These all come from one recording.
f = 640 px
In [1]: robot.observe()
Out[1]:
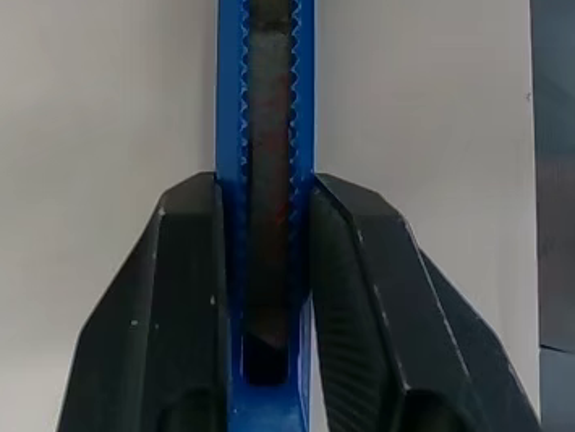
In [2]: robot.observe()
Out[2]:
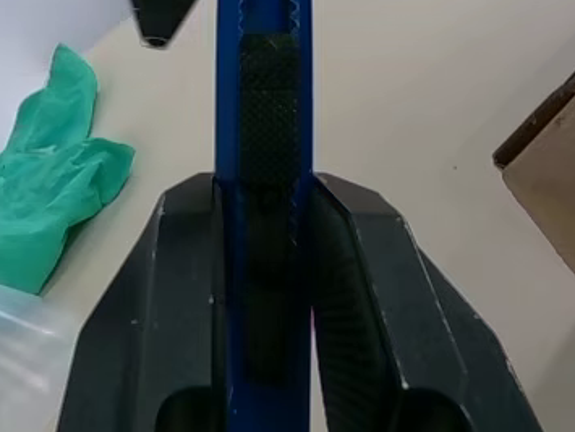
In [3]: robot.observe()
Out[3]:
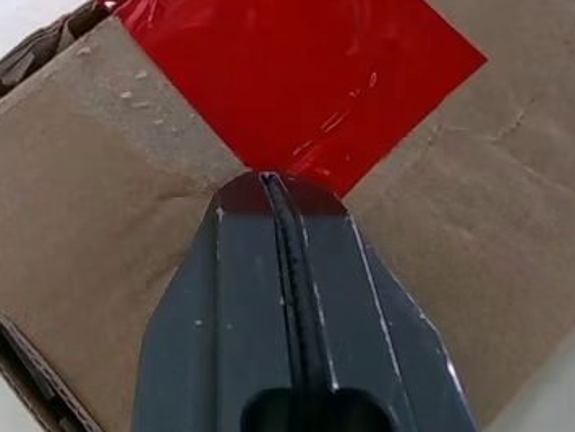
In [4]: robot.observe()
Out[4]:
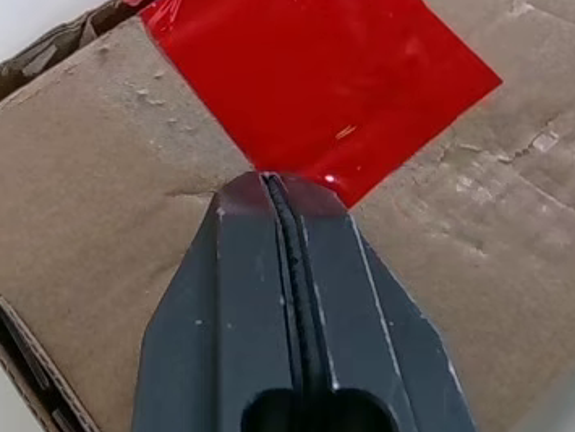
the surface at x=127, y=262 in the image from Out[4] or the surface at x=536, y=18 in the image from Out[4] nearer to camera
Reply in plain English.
The nearer one is the surface at x=127, y=262 in the image from Out[4].
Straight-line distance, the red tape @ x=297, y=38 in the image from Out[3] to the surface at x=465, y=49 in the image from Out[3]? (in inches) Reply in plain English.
Around 1.2 inches.
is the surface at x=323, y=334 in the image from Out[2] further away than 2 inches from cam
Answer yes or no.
Yes
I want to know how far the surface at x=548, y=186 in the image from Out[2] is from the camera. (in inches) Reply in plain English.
Its depth is about 5.8 inches.
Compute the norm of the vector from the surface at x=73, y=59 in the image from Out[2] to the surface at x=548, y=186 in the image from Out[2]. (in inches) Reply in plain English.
22.5 inches or so.
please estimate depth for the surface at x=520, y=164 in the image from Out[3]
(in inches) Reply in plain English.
4.4 inches, roughly.
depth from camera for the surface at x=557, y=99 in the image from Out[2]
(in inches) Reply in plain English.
5.8 inches.
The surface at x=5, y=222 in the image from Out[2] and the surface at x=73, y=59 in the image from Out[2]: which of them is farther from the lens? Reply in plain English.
That's the surface at x=73, y=59 in the image from Out[2].
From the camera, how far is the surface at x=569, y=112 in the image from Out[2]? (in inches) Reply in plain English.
5.7 inches from the camera.
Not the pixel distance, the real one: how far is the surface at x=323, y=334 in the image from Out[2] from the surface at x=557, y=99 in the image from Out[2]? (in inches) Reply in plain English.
The distance is about 3.7 inches.
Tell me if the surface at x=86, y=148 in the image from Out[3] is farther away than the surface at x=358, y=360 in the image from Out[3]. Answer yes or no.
Yes
